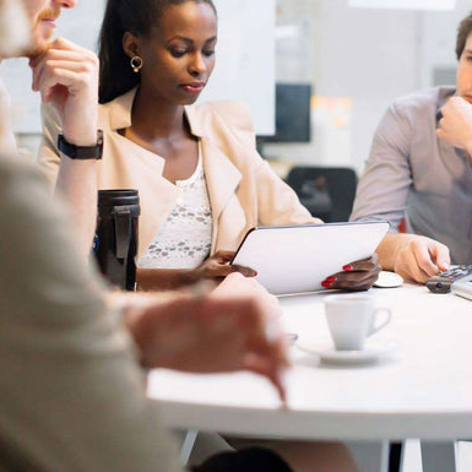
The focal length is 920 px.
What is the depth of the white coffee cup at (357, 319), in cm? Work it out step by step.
Edge pixels: (324, 315), (391, 315)
Real size: about 8.5 cm
Apparent size = 391 - 324 = 67 px
Distance from the camera = focal length * real size / apparent size = 920 * 8.5 / 67 = 116.7 cm
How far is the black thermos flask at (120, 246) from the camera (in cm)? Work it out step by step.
Edge pixels: (119, 189), (114, 286)
Real size: about 16.9 cm
Apparent size = sqrt((119 - 114)^2 + (286 - 189)^2) = 97 px
Distance from the camera = focal length * real size / apparent size = 920 * 16.9 / 97 = 160.3 cm
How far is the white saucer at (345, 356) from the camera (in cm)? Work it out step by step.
Edge pixels: (295, 348), (395, 350)
Real size: about 12.5 cm
Apparent size = sqrt((395 - 295)^2 + (350 - 348)^2) = 100 px
Distance from the camera = focal length * real size / apparent size = 920 * 12.5 / 100 = 115.0 cm
